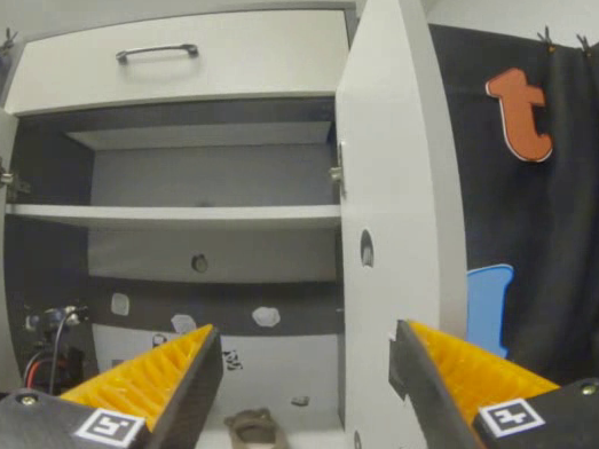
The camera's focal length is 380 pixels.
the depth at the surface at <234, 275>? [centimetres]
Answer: 69.9cm.
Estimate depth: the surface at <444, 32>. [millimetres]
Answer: Roughly 788mm from the viewpoint.
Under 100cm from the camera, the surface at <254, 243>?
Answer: Yep
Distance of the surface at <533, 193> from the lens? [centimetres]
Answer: The camera is 72.4cm from the surface at <533, 193>.
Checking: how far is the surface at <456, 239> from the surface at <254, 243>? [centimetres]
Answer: ~57.7cm
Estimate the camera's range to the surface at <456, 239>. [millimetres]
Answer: I'd estimate 151mm.
